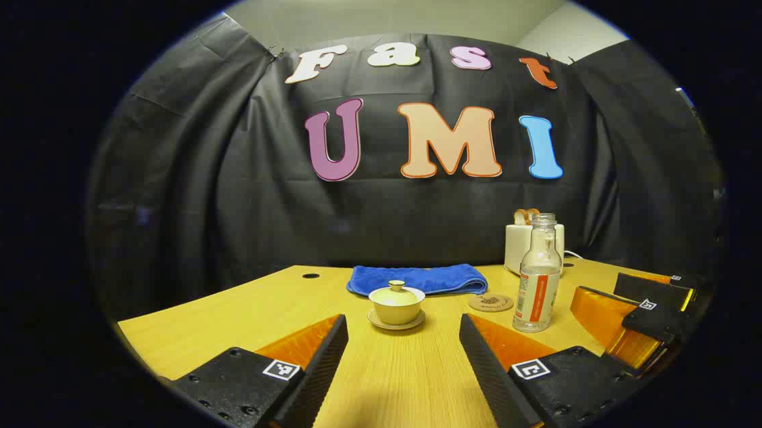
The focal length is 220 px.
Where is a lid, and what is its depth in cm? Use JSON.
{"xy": [396, 296], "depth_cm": 29.5}
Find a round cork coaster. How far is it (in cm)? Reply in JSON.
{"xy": [489, 302], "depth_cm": 38.5}
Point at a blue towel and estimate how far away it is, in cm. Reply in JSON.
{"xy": [456, 278], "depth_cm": 49.9}
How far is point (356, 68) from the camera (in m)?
0.651
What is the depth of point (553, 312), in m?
0.292
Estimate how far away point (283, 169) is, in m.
0.689
